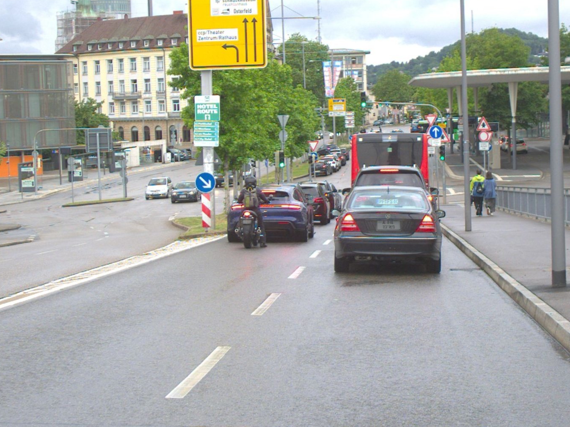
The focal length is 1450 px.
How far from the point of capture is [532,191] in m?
50.4

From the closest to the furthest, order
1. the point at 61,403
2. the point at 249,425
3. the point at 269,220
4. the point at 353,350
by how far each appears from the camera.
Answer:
1. the point at 249,425
2. the point at 61,403
3. the point at 353,350
4. the point at 269,220

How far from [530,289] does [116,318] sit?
5.28m

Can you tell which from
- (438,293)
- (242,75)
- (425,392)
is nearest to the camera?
(425,392)

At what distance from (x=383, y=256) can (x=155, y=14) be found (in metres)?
21.8

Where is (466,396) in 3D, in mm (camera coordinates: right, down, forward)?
(1267, 1274, 10193)

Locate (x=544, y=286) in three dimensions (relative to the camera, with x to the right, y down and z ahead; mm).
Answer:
(3248, 906, 18257)

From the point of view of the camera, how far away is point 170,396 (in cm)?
1006

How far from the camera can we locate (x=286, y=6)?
4290 cm

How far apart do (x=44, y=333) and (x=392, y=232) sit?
9.30m

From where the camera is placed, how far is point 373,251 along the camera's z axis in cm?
2233

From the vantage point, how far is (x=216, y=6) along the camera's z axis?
4301 cm

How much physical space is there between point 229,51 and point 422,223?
21785 mm

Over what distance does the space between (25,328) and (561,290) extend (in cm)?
647

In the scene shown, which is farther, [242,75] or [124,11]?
[242,75]

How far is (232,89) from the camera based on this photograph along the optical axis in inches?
2051

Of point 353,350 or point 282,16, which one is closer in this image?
point 353,350

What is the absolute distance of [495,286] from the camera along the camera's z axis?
20.5 metres

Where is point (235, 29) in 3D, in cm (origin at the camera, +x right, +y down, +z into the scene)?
(-146, -543, 4303)

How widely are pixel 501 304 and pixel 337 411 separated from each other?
8.43 meters

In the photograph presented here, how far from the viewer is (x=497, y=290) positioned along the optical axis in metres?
19.5

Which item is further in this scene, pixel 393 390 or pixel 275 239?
pixel 275 239

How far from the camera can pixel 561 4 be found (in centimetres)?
1707
